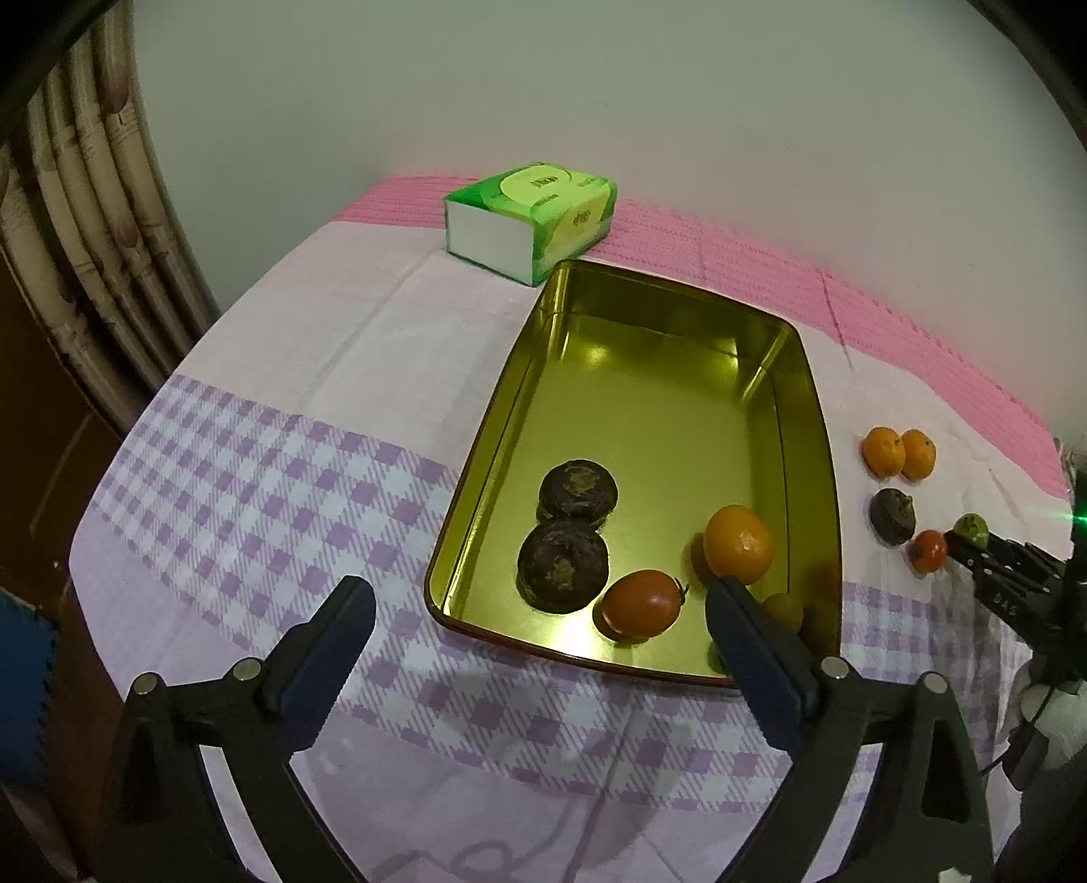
If the orange at (738, 544) were pushed directly away from the dark fruit at (564, 556), would it move to the right or left in the image?
Answer: Right.
If the orange at (738, 544) were knocked directly away from the dark fruit at (564, 556), would it slide toward the left or right edge of the picture?
Answer: Right.
Would the dark fruit at (564, 556) slide through a gap that the tissue box at (518, 222) only barely fits through?
Answer: Yes.
